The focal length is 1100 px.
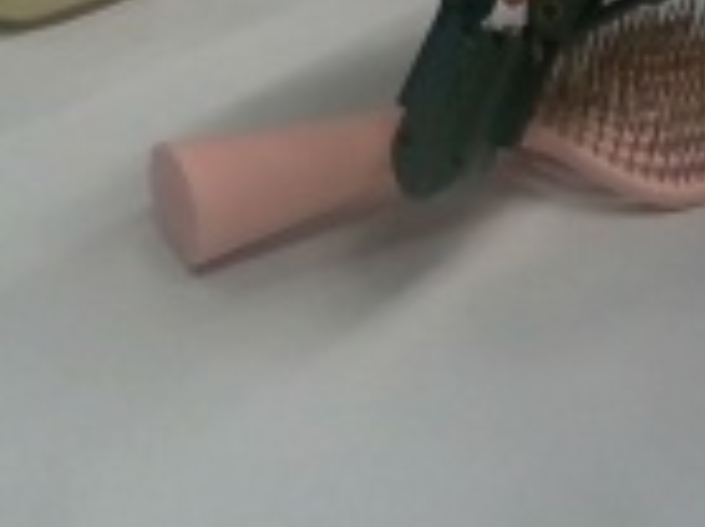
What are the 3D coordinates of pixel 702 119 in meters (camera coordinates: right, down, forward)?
(0.101, -0.043, 0.333)

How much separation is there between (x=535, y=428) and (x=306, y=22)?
20.3 cm

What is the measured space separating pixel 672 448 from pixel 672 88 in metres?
0.135

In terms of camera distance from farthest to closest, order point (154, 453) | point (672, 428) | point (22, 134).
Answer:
point (22, 134)
point (672, 428)
point (154, 453)

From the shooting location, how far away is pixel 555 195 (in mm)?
318

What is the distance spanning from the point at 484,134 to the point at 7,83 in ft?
0.555

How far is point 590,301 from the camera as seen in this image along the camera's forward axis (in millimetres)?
280

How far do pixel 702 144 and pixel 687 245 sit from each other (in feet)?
0.126

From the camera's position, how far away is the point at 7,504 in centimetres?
20.8

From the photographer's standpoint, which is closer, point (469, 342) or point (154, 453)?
point (154, 453)

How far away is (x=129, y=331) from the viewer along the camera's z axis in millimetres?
251

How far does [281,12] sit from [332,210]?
0.141 m

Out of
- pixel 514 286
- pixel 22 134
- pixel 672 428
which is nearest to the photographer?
pixel 672 428

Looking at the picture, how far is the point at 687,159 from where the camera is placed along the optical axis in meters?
0.323

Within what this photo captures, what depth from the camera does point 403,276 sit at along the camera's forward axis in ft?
0.917

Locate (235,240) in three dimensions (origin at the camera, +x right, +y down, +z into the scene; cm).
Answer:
(-2.8, -0.6, 26.4)

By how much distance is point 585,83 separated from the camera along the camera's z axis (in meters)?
0.333

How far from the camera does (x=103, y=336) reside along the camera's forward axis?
247 mm

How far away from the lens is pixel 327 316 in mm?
264

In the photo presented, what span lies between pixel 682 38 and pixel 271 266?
170 mm

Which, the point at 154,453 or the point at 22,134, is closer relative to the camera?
the point at 154,453

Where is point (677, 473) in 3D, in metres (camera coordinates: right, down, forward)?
(0.065, 0.042, 0.237)
